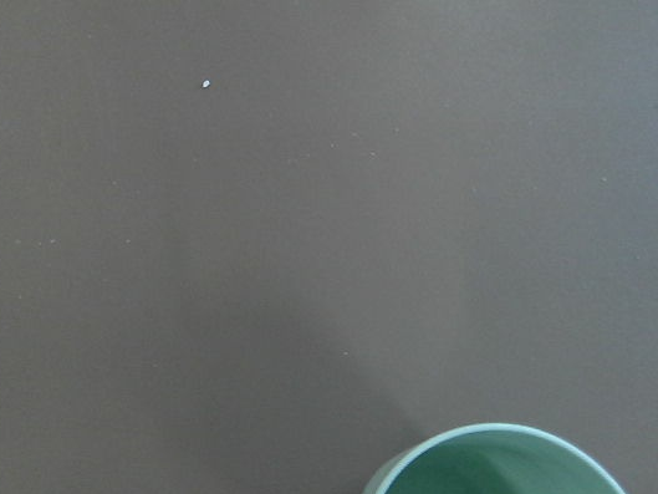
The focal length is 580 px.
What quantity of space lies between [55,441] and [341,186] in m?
0.156

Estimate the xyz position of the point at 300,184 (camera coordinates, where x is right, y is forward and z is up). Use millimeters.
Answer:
(-13, 256, 27)

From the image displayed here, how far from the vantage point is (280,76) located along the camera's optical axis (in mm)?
265

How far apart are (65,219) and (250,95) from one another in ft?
0.317

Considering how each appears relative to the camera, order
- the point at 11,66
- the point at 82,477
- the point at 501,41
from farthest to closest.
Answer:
1. the point at 501,41
2. the point at 11,66
3. the point at 82,477

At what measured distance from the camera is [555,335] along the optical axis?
255 mm

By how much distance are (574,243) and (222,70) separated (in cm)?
17.8

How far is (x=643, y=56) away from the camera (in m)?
0.289

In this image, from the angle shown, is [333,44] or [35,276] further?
[333,44]

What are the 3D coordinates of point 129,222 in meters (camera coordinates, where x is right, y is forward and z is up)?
(-0.084, 0.244, 0.011)

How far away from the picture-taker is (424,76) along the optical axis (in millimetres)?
273

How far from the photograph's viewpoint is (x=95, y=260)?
0.785 ft

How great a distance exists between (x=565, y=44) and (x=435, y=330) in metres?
0.156

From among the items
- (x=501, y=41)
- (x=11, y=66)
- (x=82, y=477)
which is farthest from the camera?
(x=501, y=41)

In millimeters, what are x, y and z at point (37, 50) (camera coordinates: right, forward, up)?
(-129, 254, 87)

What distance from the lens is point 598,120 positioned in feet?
0.914

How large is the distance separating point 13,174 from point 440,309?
191mm

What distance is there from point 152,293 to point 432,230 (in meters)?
0.124

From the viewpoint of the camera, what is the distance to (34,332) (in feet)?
0.757

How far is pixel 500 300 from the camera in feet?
0.838

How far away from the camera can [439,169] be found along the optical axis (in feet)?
0.867

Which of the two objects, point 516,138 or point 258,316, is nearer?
point 258,316

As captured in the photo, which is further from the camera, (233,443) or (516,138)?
(516,138)
